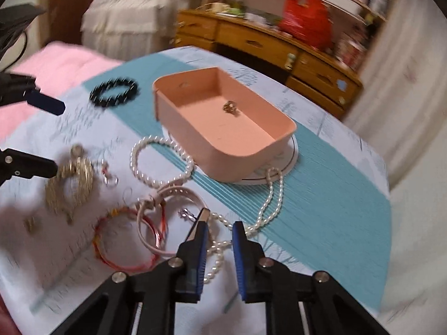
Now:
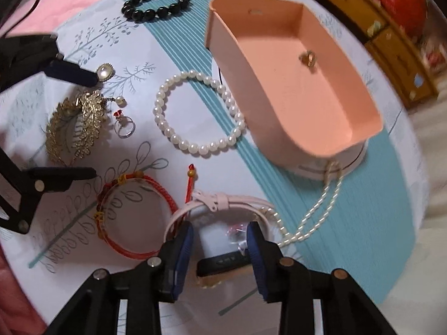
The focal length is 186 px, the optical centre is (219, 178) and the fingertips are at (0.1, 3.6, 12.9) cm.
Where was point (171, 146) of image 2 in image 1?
[146, 187]
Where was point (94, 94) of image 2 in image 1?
[84, 158]
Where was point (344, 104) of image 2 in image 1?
[264, 127]
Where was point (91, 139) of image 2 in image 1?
[87, 190]
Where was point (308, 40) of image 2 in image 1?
[228, 94]
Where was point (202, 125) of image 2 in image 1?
[165, 169]
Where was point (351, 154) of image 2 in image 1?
[285, 159]
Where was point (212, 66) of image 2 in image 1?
[163, 131]
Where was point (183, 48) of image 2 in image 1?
[140, 123]
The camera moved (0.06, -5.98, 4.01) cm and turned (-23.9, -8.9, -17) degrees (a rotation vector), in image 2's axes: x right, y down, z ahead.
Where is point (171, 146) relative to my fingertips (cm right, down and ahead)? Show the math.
Same point in image 1: (146, 187)
Lens distortion: small
Without the rotation = (146, 187) rotated by (23.9, 8.9, 17) degrees = (185, 89)
Shift in y = 89 - 146 = -57 px
Pixels from centre = 89 - 178 = -89 px
Depth = (focal length * move down - pixels from centre * move ahead) / shift = (186 * (-5.98) - (-89) * 4.01) / (-57) = (-1112.28 - (-356.89)) / (-57) = -755.39 / (-57) = 13.3 cm
Right of the camera = (x - centre x) * depth / focal length = (171 - 219) * 13.3 / 186 = -3.4 cm
Down from the camera = (y - centre y) * depth / focal length = (146 - 178) * 13.3 / 186 = -2.3 cm
Offset = (right, down, depth) - fingertips = (-3.4, -2.3, 13.3) - (0.1, 3.6, 12.9) = (-3.5, -5.9, 0.4) cm
Between the fingers? no
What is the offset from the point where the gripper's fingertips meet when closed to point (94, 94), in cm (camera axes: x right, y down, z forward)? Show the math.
Same point in image 1: (84, 158)
Lens distortion: too large to triangulate
Depth ≈ 11.9 cm
Right of the camera ≈ -10.6 cm
Down from the camera ≈ -7.1 cm
Offset = (right, down, depth) - fingertips = (-10.6, -7.1, 11.9) - (0.1, 3.6, 12.9) = (-10.7, -10.7, -1.0) cm
Between the fingers? no
